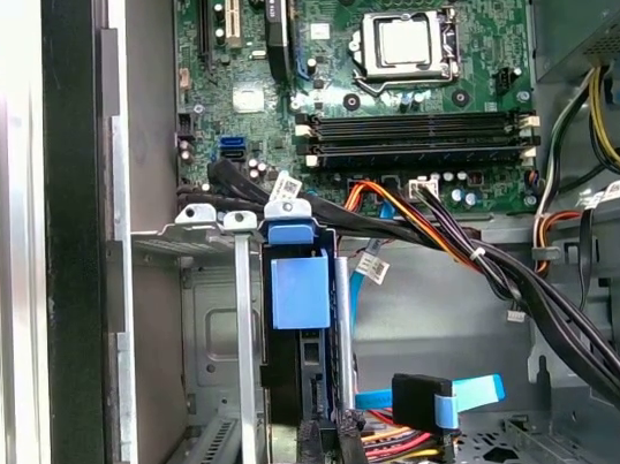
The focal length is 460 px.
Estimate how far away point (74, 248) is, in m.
0.152
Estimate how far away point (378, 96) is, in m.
0.313
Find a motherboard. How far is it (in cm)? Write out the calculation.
Pixel: (335, 84)
Edges: (178, 97), (531, 97)
Size in the image = 531 - 178 = 353 px
Physical size ≈ 24.4 cm
Depth = focal length · physical size / size in the image = 460 · 24.4 / 353 = 31.8 cm
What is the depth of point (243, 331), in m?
0.169
